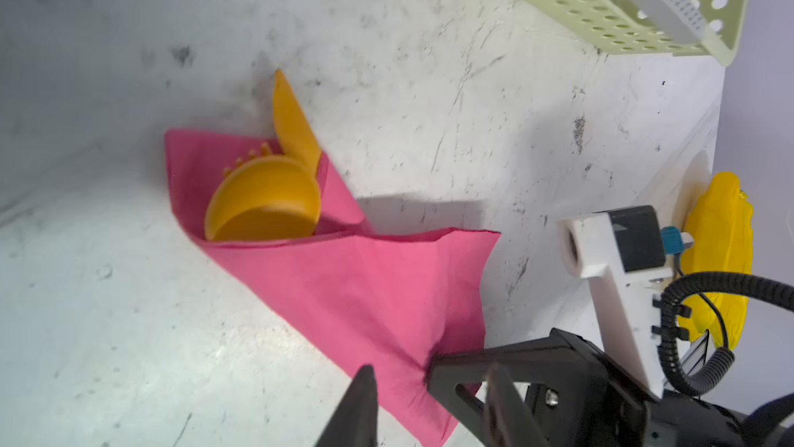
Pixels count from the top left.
(1) Drawing a vertical line through the bananas at (720, 251), how many of the utensils at (264, 194) and the bananas at (720, 251) lie strictly to its left in the picture: none or one?
Solution: one
(2) Would a small rightward step of the gripper, as seen by the wrist camera, shrink its side-to-side gap to the utensils at (264, 194)?
Solution: no
(3) If a spotlight crossed the photo starting at the right edge, would it light the bananas at (720, 251) before or after lighting the centre?
Solution: before
(4) At a constant speed, which of the utensils at (264, 194) or the bananas at (720, 251) would the camera reach later if heading straight for it?
Solution: the bananas
